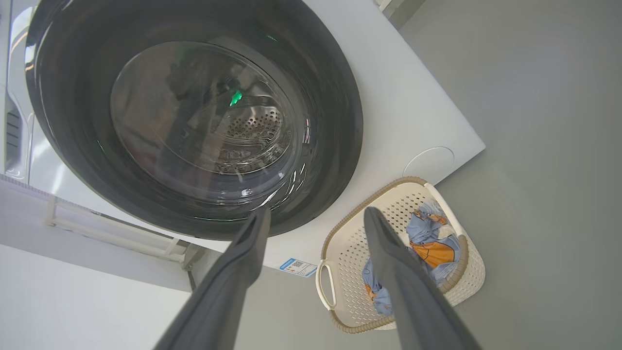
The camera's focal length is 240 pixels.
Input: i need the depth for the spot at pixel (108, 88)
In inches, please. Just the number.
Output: 12.7
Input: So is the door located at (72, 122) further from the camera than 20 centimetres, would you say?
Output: Yep.
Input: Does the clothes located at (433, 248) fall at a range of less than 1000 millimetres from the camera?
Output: Yep.
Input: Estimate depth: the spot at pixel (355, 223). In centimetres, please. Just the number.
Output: 54.6
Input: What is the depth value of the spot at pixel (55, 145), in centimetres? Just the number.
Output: 34.3
